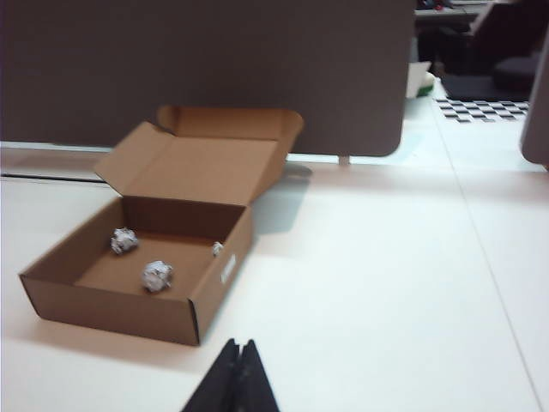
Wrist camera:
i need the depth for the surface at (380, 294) About 46.0 centimetres.
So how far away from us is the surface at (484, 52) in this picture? About 257.8 centimetres.
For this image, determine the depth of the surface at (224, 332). About 41.9 centimetres.
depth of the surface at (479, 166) About 74.3 centimetres.
